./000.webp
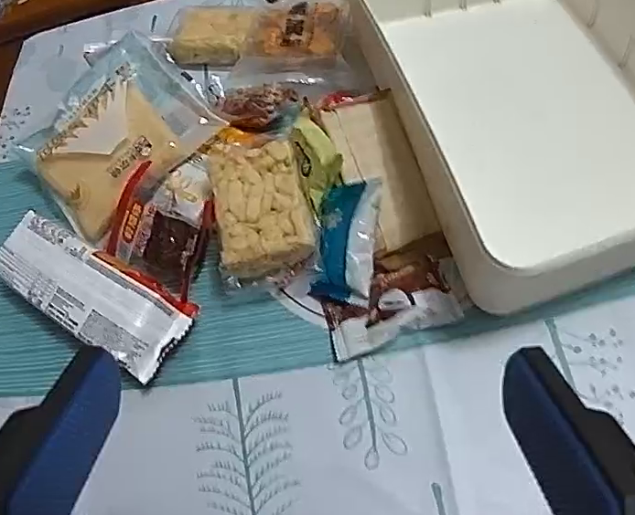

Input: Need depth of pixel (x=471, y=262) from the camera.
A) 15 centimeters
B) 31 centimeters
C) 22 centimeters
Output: B
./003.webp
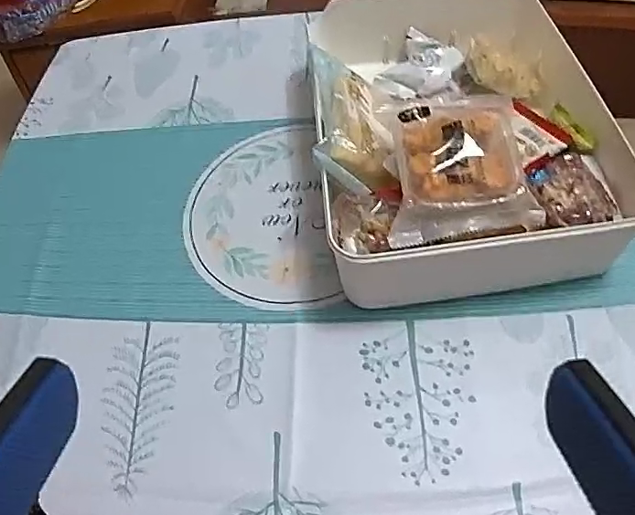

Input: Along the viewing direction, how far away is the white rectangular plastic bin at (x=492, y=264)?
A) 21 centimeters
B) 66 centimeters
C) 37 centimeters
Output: C
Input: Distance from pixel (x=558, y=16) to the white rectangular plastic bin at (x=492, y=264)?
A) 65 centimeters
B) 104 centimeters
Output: B
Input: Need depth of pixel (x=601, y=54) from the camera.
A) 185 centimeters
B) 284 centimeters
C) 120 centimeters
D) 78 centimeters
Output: C
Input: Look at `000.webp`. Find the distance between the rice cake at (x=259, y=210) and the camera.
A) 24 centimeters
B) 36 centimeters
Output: B
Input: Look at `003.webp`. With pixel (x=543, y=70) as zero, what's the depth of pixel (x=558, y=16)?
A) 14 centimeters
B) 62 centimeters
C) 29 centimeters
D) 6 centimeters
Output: B
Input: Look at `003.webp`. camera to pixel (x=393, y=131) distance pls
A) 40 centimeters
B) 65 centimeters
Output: A
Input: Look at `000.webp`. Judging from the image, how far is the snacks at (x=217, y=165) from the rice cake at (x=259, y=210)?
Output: 5 centimeters.
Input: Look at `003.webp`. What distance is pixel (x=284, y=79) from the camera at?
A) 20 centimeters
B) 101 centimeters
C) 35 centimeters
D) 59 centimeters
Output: D
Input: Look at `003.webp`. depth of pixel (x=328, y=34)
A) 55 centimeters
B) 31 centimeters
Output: A
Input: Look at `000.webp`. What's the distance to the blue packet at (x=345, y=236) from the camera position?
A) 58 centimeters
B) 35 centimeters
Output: B
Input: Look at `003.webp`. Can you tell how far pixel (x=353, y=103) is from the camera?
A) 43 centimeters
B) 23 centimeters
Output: A
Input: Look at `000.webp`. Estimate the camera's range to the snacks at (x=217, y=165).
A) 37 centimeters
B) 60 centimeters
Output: A
